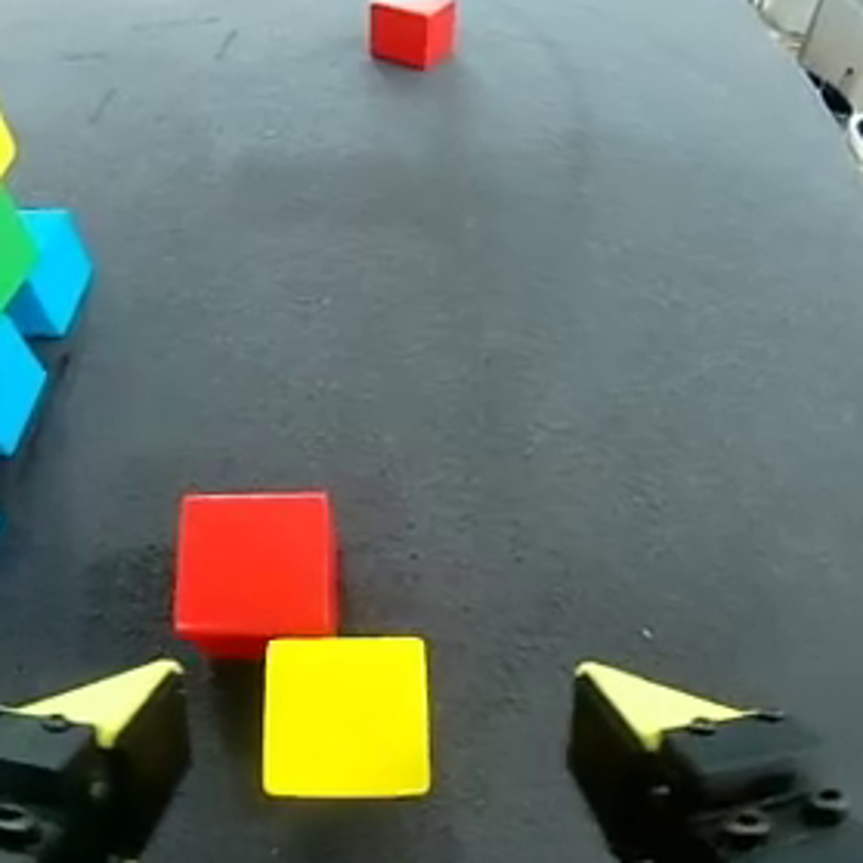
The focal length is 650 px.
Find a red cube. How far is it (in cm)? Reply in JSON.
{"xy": [258, 567], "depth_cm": 12.5}
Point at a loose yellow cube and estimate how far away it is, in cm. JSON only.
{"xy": [347, 719], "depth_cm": 11.0}
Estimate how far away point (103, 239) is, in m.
0.214
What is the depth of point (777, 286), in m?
0.205
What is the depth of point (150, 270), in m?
0.206
